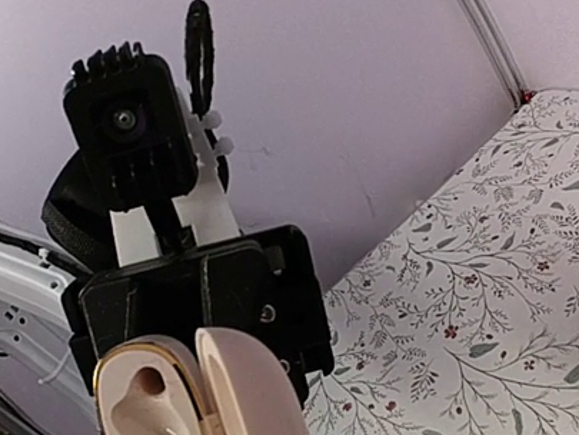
### Tell me the distance from the camera to the spot at pixel (249, 341). I need it in cm. Round it.
9 cm.

### Tell me the distance from the camera to the spot at pixel (226, 295). I need it in cm. Round it.
15 cm.

### Tell me the distance from the camera to the spot at pixel (103, 321). I need it in cm. Round it.
15 cm.

### Tell me the distance from the camera to the spot at pixel (147, 238). I need it in cm. Round it.
19 cm.

### Tell me the distance from the camera to the spot at pixel (220, 256). I need it in cm. Round it.
16 cm.

### Tell me the distance from the camera to the spot at pixel (269, 123). I need it in cm. Round it.
70 cm.

### Less than 200 cm from the camera: is that where the spot at pixel (358, 77) is? True or false?
True.

### In three-dimensional space, how far apart are the spot at pixel (147, 238) and the spot at pixel (220, 256) (cm)? Round it.
4 cm.

